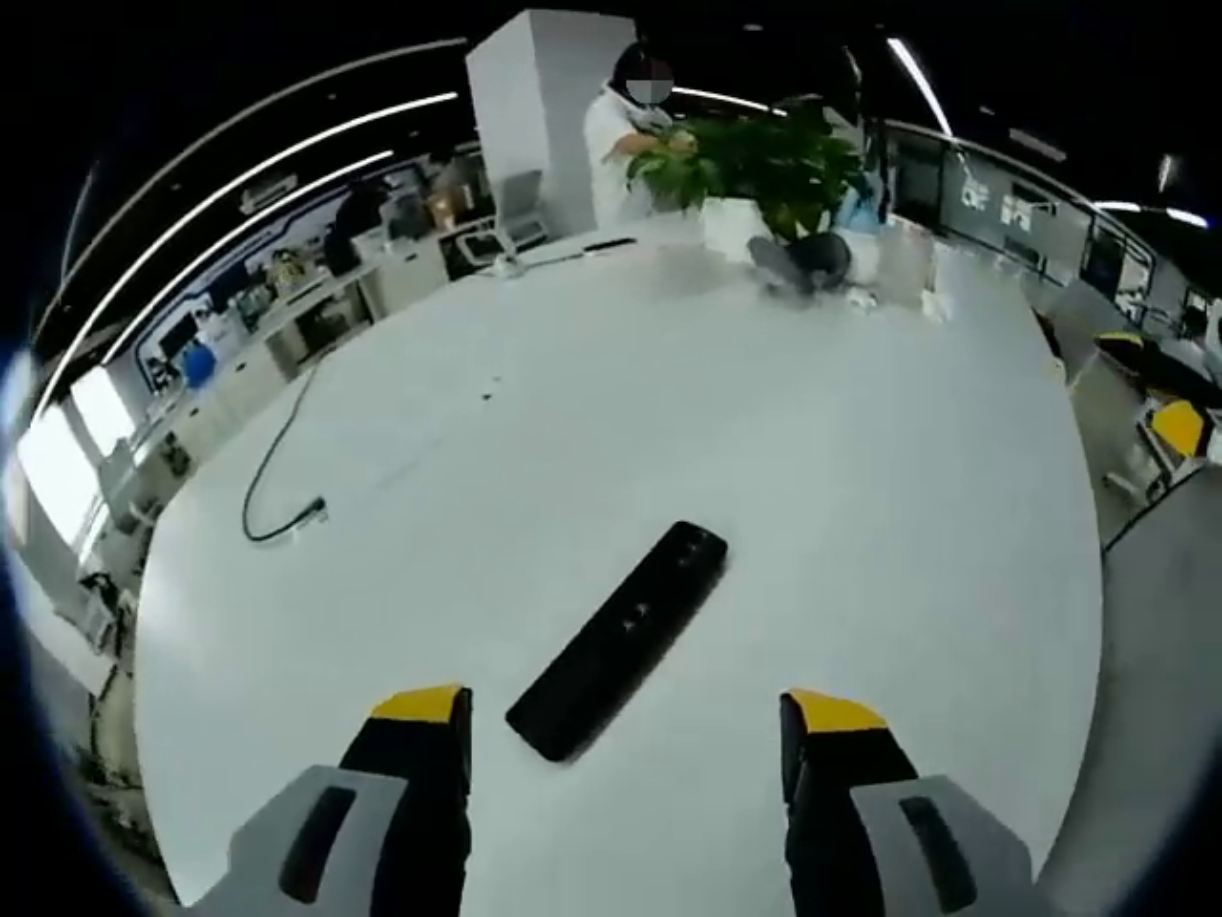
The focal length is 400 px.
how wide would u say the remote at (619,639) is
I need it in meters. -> About 0.042 meters
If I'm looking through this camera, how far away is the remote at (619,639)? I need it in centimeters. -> About 19.5 centimeters
